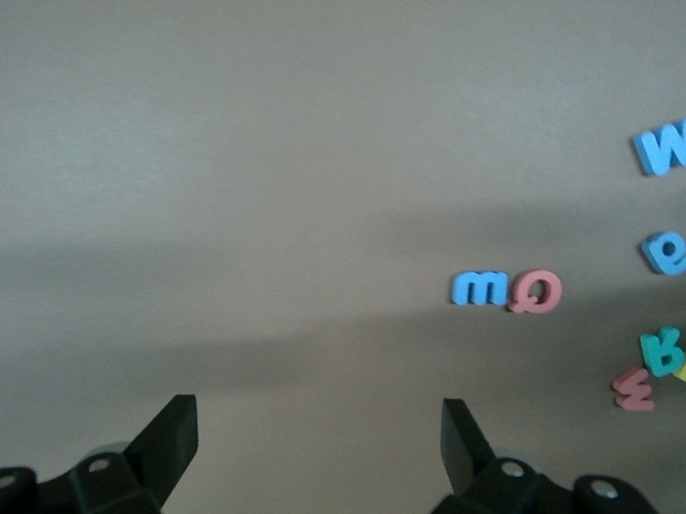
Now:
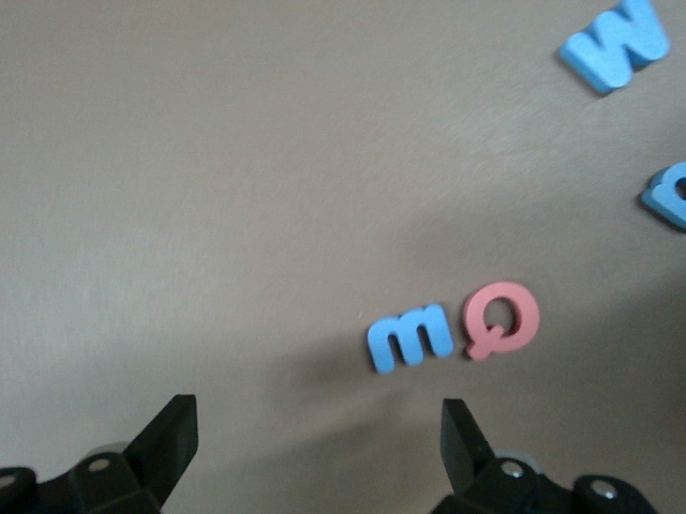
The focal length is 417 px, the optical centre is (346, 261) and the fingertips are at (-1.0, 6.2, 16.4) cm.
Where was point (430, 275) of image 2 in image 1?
[505, 253]
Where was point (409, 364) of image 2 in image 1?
[475, 304]
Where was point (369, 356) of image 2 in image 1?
[452, 292]
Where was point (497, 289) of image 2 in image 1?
[542, 274]
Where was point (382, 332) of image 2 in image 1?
[465, 280]
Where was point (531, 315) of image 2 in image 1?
[556, 295]
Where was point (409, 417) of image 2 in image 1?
[465, 336]
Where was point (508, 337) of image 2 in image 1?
[538, 305]
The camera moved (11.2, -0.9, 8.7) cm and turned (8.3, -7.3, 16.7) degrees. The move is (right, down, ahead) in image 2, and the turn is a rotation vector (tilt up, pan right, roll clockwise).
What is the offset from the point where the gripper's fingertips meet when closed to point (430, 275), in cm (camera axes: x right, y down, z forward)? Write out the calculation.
Same point in image 1: (505, 253)
Lens distortion: small
Without the rotation = (505, 253) rotated by (-8.3, 7.3, -16.7) degrees = (568, 258)
Shift in x = 568 − 430 = 138 px
Pixels from centre = 568 − 346 = 222 px
Depth = (focal length × move right − pixels from centre × move ahead) ÷ shift = (417 × 11.2 − 222 × 8.7) ÷ 138 = (4670.4 − 1931.4) ÷ 138 = 2739 ÷ 138 = 19.8 cm
Right of the camera = (x − centre x) × depth ÷ focal length = (430 − 346) × 19.8 ÷ 417 = 4.0 cm
Down from the camera = (y − centre y) × depth ÷ focal length = (275 − 261) × 19.8 ÷ 417 = 0.7 cm
From the fingertips = (right, down, depth) − fingertips = (4.0, 0.7, 19.8) − (-1.0, 6.2, 16.4) = (5.0, -5.5, 3.4) cm
Is that point where the fingertips would close? no
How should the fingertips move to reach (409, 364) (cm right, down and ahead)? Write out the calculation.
Same point in image 1: (475, 304)
Lens distortion: small
Without the rotation = (475, 304) rotated by (-8.3, 7.3, -16.7) degrees = (555, 319)
Shift in x = 555 − 409 = 146 px
Pixels from centre = 555 − 346 = 209 px
Depth = (focal length × move right − pixels from centre × move ahead) ÷ shift = (417 × 11.2 − 209 × 8.7) ÷ 146 = (4670.4 − 1818.3) ÷ 146 = 2852.1 ÷ 146 = 19.5 cm
Right of the camera = (x − centre x) × depth ÷ focal length = (409 − 346) × 19.5 ÷ 417 = 2.9 cm
Down from the camera = (y − centre y) × depth ÷ focal length = (364 − 261) × 19.5 ÷ 417 = 4.8 cm
From the fingertips = (right, down, depth) − fingertips = (2.9, 4.8, 19.5) − (-1.0, 6.2, 16.4) = (3.9, -1.4, 3.1) cm
Is that point where the fingertips would close? no
